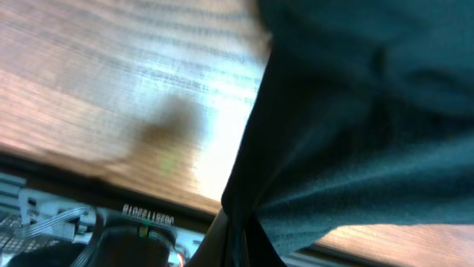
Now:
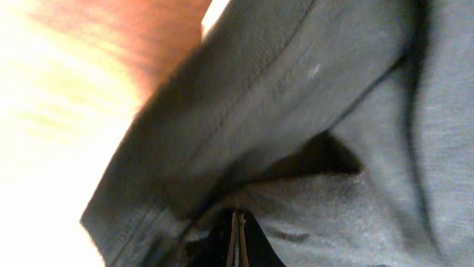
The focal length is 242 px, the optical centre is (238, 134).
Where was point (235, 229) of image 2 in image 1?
on the gripper
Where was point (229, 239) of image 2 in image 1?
on the gripper
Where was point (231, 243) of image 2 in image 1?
on the gripper
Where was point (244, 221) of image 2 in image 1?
on the gripper
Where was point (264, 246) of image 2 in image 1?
on the gripper
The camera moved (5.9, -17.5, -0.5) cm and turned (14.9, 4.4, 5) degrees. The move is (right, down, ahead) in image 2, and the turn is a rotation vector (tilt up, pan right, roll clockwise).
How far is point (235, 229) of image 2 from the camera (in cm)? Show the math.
Match in image 1: it moves with the camera, so can't triangulate
Estimated depth ≈ 7.8 cm
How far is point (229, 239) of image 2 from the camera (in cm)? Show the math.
Match in image 1: it moves with the camera, so can't triangulate
Estimated depth ≈ 6.8 cm
